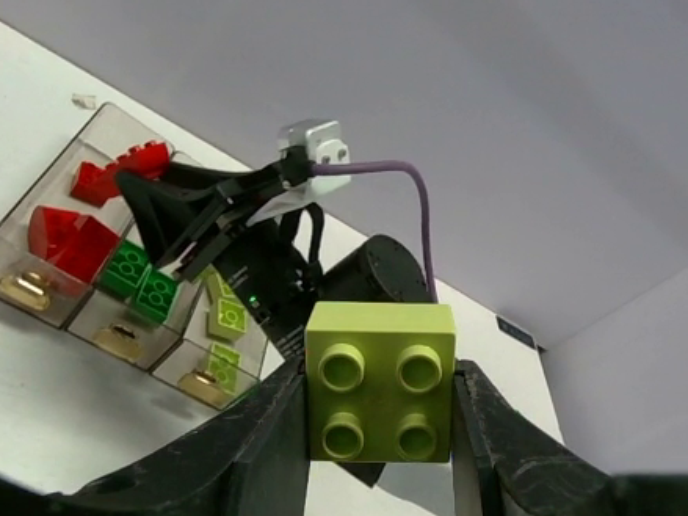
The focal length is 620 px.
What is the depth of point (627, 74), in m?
0.771
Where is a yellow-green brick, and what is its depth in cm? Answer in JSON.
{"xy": [380, 359], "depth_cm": 12.8}
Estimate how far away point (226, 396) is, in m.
0.555
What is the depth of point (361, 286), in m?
0.394
